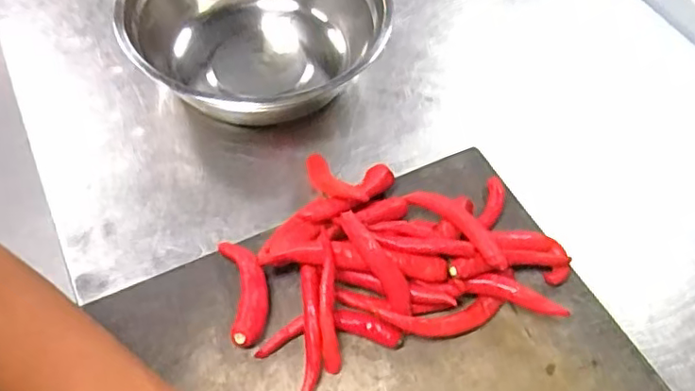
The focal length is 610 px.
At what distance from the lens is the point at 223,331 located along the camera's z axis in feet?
1.479

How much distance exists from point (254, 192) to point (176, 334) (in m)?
0.149

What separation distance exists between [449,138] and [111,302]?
344 millimetres

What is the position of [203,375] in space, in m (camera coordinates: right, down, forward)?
(-0.102, 0.127, 0.432)

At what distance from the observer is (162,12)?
2.133ft

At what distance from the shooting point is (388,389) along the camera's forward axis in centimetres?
43.8

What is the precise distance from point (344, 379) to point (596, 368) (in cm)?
18.9

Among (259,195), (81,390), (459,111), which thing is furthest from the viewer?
(459,111)

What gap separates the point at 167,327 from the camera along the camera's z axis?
1.479ft

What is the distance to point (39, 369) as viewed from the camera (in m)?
0.316

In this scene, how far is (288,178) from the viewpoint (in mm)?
555

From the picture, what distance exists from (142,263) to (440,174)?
268 mm

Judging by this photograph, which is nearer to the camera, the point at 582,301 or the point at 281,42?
the point at 582,301

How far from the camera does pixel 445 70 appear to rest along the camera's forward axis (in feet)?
2.133

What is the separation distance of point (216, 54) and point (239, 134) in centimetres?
10.6

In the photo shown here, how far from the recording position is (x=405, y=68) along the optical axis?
0.651 metres

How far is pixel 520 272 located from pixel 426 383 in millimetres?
121

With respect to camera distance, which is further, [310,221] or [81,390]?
[310,221]

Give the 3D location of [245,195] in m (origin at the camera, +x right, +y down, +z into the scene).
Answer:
(-0.091, 0.000, 0.540)

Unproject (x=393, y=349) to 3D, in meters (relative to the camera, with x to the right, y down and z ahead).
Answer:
(0.034, 0.115, 0.453)

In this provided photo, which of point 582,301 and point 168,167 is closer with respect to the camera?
point 582,301

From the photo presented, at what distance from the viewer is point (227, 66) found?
644 mm

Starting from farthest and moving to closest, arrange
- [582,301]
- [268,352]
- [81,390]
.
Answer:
[582,301], [268,352], [81,390]
